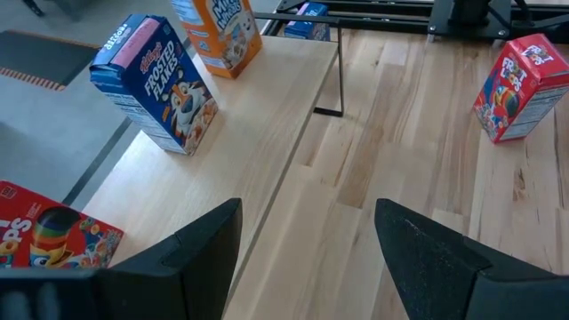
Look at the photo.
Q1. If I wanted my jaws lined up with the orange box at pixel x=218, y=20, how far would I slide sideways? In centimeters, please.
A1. 8.5 cm left

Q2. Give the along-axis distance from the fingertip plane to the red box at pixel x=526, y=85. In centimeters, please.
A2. Around 24.5 cm

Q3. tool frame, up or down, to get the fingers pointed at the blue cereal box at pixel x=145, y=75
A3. Up

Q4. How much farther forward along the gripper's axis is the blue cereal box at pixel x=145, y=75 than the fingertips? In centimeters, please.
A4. Around 15.0 cm

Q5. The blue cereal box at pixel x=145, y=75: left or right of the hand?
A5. Left

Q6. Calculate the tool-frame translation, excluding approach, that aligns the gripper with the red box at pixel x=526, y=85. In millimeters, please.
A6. 267 mm right, then 26 mm up

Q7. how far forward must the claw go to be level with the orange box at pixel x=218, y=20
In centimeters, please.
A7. Around 24.7 cm

